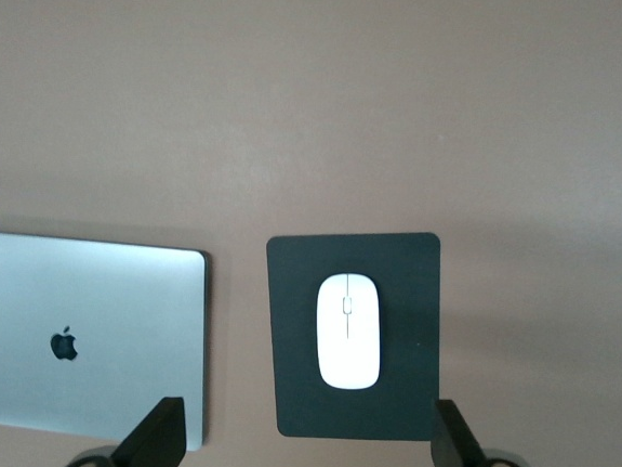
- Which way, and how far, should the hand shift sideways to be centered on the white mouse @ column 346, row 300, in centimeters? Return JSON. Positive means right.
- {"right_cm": 2.1}
